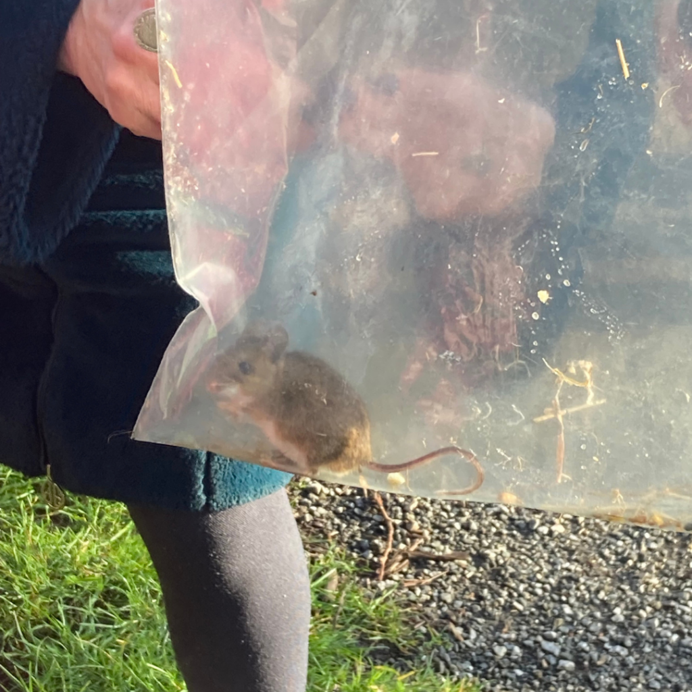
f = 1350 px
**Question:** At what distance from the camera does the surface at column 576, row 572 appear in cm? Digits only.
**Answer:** 132.9

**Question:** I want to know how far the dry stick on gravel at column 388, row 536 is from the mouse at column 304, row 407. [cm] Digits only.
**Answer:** 70.7

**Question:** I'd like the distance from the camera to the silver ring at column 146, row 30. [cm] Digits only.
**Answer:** 63.7

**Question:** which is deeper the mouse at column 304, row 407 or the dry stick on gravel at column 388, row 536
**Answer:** dry stick on gravel

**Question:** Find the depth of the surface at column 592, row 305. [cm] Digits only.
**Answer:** 71.1

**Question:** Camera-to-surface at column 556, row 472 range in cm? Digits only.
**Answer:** 71.7

